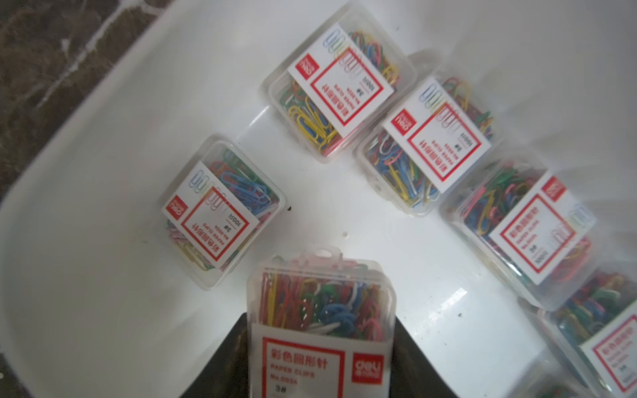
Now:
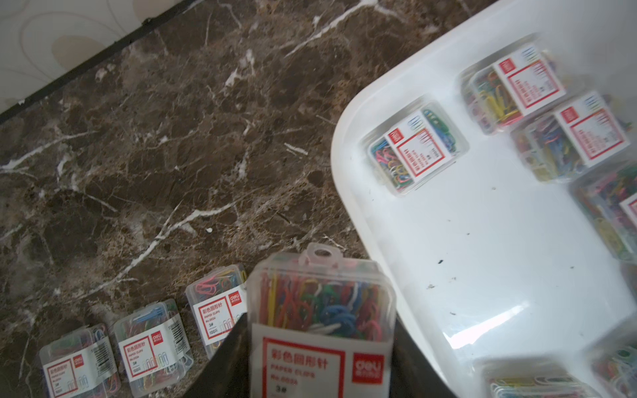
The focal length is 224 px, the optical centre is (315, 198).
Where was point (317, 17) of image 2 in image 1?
[64, 40]
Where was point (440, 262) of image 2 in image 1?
hidden
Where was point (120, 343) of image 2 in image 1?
out of view
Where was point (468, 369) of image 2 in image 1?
out of view
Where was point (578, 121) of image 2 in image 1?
[415, 129]
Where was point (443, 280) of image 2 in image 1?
hidden
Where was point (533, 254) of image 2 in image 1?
[410, 308]
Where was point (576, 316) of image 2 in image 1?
[475, 373]
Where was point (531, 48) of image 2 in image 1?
[336, 31]
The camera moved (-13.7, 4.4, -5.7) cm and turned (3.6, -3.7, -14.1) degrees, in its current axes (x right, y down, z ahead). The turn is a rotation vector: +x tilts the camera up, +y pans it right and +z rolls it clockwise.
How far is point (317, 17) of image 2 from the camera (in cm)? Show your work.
In image 1: (64, 40)
Lens distortion: small, but non-square pixels can throw off triangulation
Depth ≈ 23.0 cm
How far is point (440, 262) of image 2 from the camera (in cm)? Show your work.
In image 1: hidden, so can't triangulate
Depth ≈ 20.1 cm
